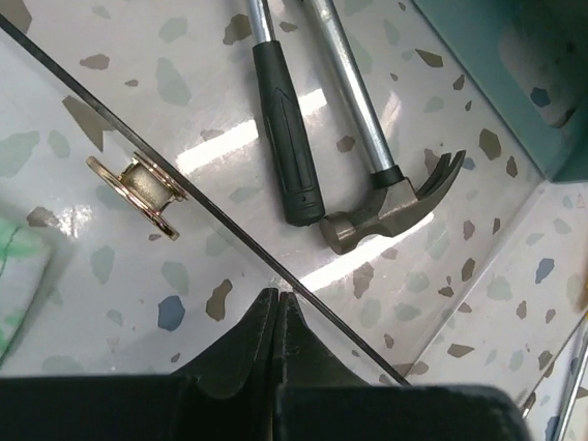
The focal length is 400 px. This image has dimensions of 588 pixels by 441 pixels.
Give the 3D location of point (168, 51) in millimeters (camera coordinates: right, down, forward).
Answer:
(-55, -74, 179)

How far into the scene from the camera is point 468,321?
0.753 ft

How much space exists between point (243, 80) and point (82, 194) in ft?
0.285

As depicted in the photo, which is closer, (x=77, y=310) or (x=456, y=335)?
(x=77, y=310)

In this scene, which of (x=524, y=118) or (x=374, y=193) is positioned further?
(x=524, y=118)

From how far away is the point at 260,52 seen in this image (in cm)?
17.5

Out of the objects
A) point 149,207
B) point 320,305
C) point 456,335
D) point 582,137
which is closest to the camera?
point 149,207

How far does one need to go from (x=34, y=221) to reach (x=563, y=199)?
291 mm

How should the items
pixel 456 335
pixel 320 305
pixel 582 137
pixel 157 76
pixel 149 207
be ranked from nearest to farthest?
1. pixel 149 207
2. pixel 157 76
3. pixel 320 305
4. pixel 456 335
5. pixel 582 137

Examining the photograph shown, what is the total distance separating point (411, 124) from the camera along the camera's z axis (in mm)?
217

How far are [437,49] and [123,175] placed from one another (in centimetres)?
17.7

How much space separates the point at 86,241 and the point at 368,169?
13.6 cm

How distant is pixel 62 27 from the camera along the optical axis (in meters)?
0.167

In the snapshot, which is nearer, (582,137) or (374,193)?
(374,193)

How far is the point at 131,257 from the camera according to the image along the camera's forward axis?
0.175m

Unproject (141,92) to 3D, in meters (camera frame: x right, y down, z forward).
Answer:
(-0.066, -0.055, 0.176)

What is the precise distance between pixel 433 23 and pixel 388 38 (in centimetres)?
2.9

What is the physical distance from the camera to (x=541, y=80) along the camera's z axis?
9.61 inches

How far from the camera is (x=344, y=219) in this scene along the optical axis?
0.184 meters

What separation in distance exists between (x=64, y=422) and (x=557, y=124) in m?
0.294

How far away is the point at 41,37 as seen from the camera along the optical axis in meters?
0.165

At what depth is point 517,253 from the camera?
0.789ft

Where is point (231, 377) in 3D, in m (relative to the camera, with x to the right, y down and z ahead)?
(-0.011, 0.029, 0.073)
